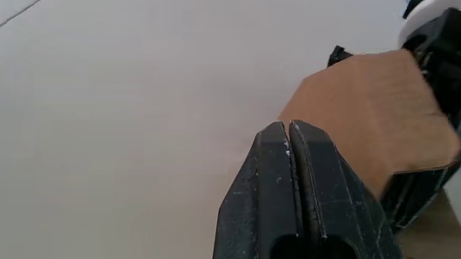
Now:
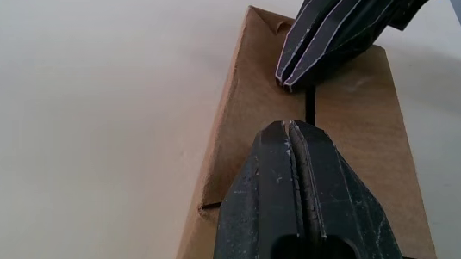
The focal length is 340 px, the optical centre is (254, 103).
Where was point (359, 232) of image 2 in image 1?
on the gripper
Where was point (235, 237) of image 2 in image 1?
on the gripper
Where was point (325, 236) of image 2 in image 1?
on the gripper
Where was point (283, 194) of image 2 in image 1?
on the gripper
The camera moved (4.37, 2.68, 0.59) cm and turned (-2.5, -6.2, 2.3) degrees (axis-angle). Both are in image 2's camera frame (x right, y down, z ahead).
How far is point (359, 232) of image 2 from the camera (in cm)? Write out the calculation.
Same point in image 1: it moves with the camera, so can't triangulate
Estimated depth ~ 5.7 cm
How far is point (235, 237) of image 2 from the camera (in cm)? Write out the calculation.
Same point in image 1: it moves with the camera, so can't triangulate
Estimated depth ~ 5.8 cm
